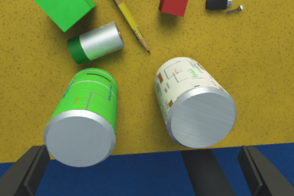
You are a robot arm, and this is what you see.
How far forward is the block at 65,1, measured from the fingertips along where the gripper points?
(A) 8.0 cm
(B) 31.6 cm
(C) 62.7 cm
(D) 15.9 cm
D

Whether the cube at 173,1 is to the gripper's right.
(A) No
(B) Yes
B

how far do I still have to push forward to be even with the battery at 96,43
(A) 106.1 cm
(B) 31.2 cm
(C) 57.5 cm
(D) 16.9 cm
D

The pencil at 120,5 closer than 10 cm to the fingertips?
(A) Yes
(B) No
B

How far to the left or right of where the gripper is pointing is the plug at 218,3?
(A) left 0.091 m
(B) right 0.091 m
B

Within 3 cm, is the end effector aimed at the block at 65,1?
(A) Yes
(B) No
B

